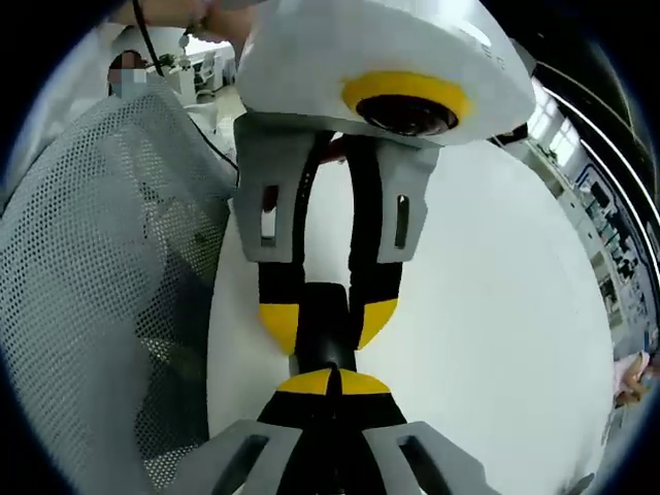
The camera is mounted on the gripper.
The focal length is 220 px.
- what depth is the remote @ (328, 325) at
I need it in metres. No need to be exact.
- 0.15 metres
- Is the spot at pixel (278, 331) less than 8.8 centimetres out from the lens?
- nope
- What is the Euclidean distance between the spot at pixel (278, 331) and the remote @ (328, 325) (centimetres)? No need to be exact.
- 4 centimetres
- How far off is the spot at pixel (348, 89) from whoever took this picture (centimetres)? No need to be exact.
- 4 centimetres
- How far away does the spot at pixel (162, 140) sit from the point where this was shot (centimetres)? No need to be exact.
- 12 centimetres
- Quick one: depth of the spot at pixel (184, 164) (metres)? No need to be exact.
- 0.15 metres
